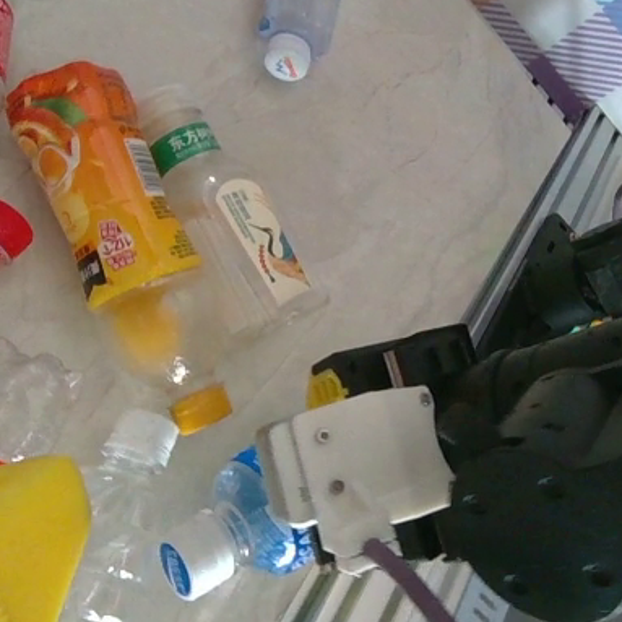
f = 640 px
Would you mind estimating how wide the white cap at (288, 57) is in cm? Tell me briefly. Just about 3.3 centimetres.
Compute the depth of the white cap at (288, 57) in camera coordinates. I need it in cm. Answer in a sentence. The white cap at (288, 57) sits about 46.0 centimetres away.
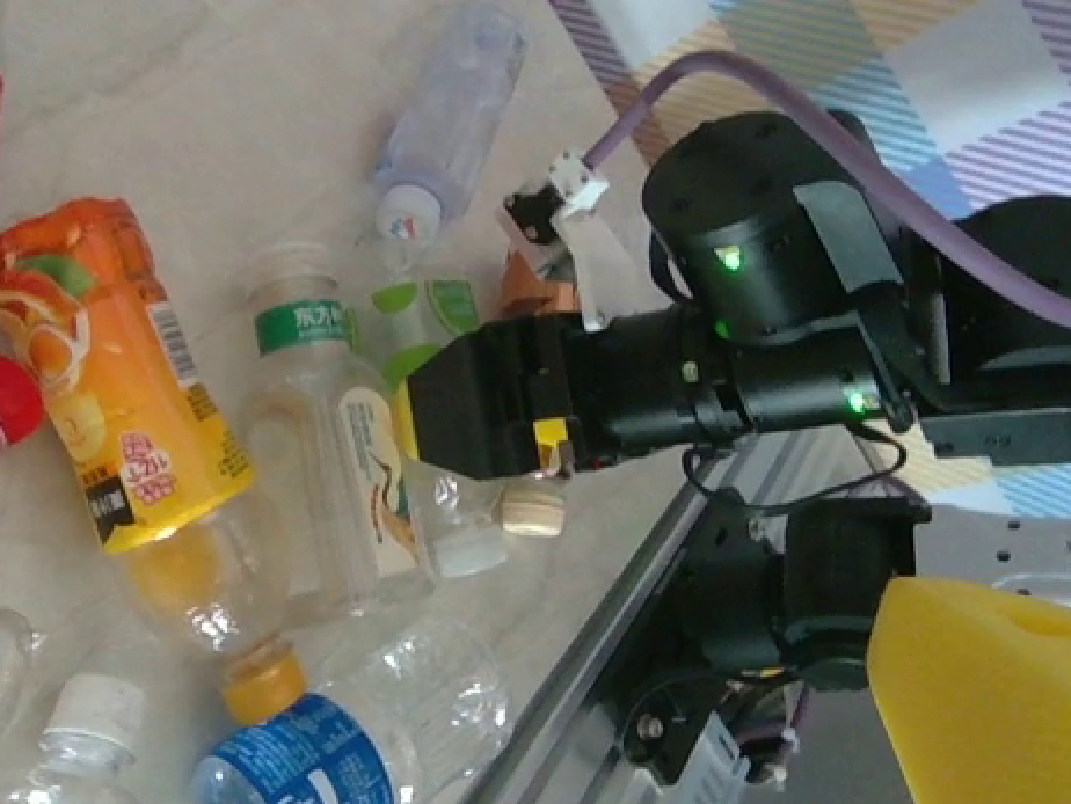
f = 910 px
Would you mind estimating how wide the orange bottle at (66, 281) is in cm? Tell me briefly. Just about 5.4 centimetres.
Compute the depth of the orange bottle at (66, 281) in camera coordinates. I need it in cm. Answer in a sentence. The orange bottle at (66, 281) sits about 32.4 centimetres away.
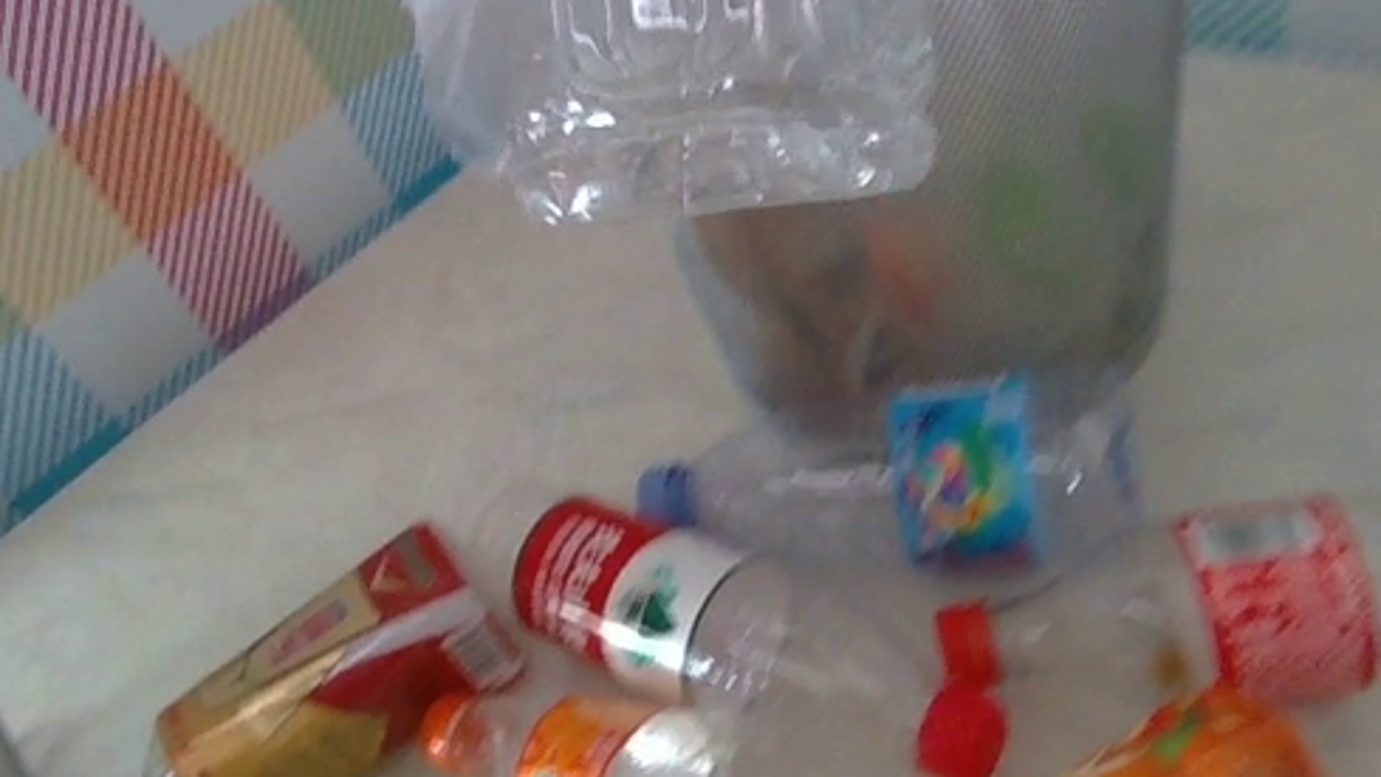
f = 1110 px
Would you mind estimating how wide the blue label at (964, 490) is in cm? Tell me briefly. Just about 4.6 centimetres.
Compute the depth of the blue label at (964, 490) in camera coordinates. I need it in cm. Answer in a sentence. The blue label at (964, 490) sits about 38.8 centimetres away.
